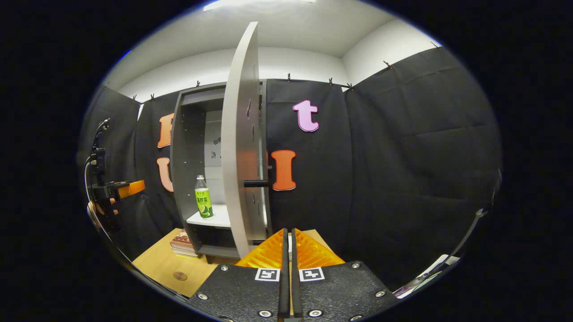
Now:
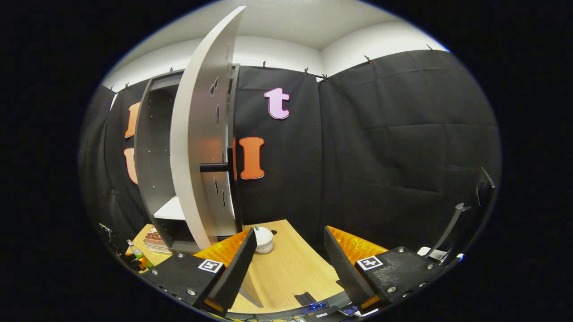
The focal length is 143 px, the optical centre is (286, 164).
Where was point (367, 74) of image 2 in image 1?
[390, 80]
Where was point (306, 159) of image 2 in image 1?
[338, 171]
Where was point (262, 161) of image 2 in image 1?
[294, 173]
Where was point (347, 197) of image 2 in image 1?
[377, 208]
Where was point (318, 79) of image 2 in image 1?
[343, 89]
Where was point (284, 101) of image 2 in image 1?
[312, 113]
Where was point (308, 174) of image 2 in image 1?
[339, 185]
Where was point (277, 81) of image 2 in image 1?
[304, 93]
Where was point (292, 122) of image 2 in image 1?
[322, 134]
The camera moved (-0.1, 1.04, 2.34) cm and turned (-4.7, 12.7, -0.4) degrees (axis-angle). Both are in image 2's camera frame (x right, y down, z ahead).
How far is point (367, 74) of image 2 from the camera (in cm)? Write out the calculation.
In image 1: (390, 80)
Lens distortion: too large to triangulate
Depth: about 70.4 cm
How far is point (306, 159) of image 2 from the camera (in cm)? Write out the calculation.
In image 1: (338, 171)
Lens distortion: small
Without the rotation = (338, 171) rotated by (4.7, -12.7, 0.4) degrees = (304, 159)
Parallax in x = 304 - 306 = -2 px, too small to triangulate
Depth: about 116.8 cm
